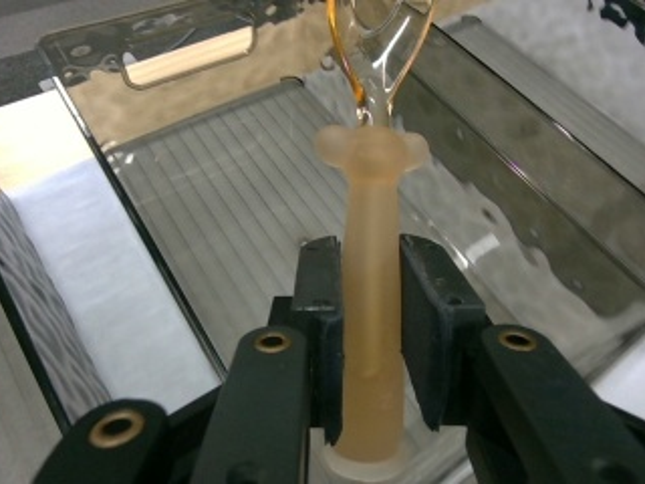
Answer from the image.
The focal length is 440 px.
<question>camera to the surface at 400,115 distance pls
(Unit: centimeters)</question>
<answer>The depth is 24 cm.</answer>
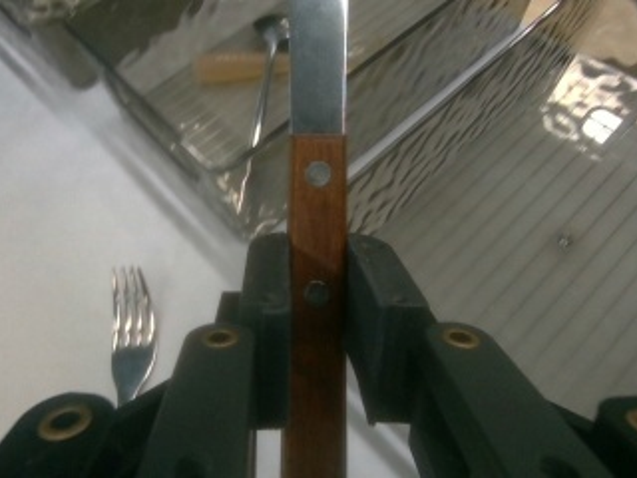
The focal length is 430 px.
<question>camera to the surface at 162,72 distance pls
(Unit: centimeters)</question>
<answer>The depth is 30 cm.</answer>
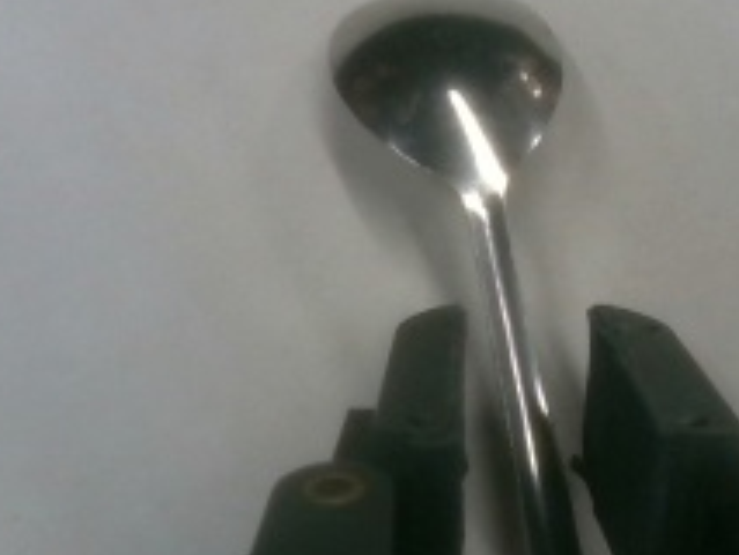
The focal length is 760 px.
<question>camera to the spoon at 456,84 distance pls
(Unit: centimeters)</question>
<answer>The depth is 10 cm.</answer>
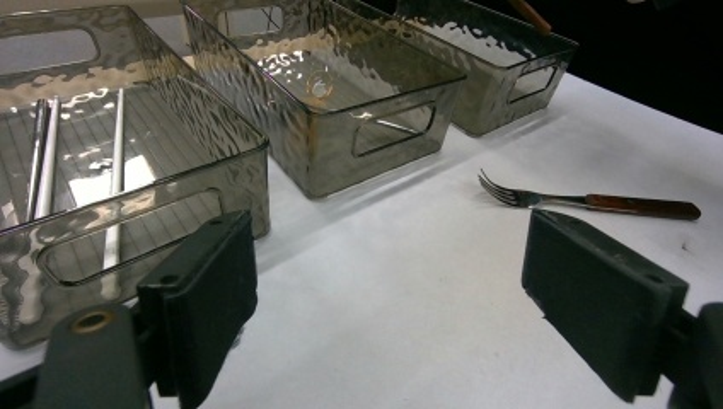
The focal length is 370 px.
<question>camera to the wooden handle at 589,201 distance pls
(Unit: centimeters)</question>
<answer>The depth is 32 cm.</answer>
